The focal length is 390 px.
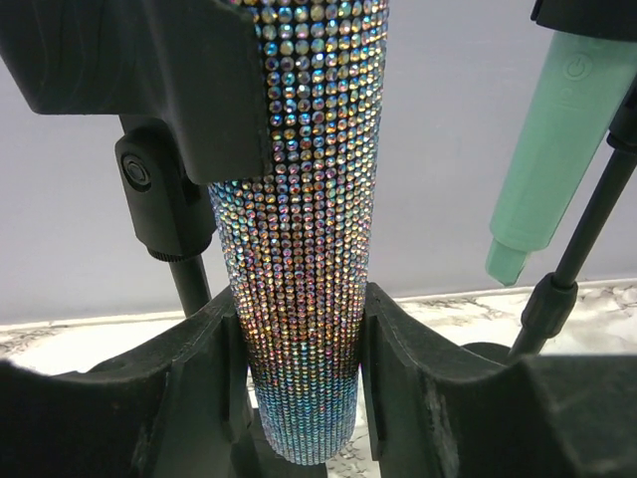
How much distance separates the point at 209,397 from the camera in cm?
9.2

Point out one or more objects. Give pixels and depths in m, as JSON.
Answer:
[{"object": "microphone", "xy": [309, 199], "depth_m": 0.080}]

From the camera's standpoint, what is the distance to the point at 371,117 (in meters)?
0.077

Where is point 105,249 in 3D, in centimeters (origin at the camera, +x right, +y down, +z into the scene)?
(-20.3, 0.8, 36.4)

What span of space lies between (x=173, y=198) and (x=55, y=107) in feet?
0.114

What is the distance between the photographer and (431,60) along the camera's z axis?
281 mm

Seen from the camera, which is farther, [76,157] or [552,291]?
[76,157]

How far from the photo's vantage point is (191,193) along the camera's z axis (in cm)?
11.5

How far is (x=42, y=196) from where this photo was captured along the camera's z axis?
12.71 inches

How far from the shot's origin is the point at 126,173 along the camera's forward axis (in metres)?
0.106

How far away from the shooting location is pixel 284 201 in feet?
0.260

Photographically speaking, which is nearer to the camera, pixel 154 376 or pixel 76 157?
pixel 154 376

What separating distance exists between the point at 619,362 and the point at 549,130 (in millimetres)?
164

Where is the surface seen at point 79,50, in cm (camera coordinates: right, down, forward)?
(-4.8, -3.8, 7.6)

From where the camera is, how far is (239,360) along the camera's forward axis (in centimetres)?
12.1

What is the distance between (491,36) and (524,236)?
0.160 m

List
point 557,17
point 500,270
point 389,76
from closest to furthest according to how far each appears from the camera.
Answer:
point 557,17
point 500,270
point 389,76

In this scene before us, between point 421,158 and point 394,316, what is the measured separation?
255 millimetres
